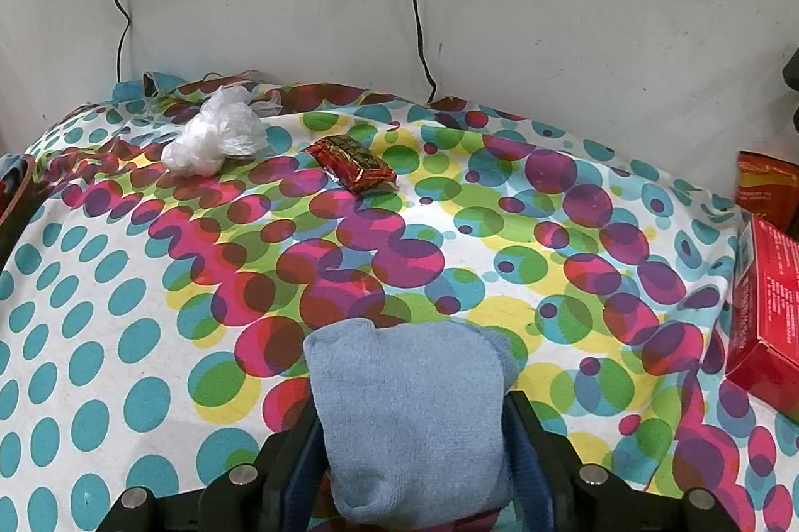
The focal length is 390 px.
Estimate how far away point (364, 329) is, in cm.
10.7
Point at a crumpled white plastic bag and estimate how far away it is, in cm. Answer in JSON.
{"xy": [215, 134], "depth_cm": 19.7}
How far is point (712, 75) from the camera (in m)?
0.169
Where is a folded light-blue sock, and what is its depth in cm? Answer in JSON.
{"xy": [413, 398], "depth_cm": 9.7}
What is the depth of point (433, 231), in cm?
18.4
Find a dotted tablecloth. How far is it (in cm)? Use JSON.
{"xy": [104, 316], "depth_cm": 14.9}
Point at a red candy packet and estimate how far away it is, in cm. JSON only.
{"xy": [353, 166], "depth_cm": 18.7}
